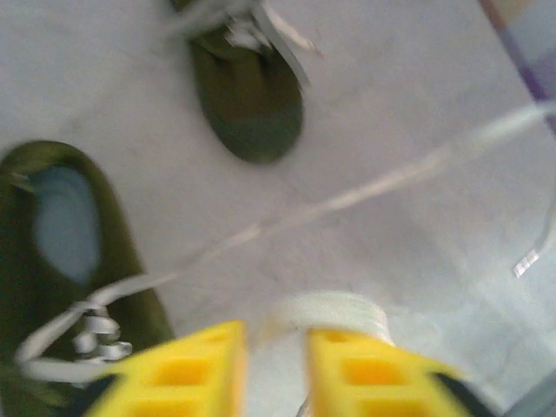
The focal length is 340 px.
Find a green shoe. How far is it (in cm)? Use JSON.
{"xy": [248, 82], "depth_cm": 30.3}
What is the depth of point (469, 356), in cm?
34.8
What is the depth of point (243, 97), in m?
0.298
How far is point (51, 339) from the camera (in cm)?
18.8
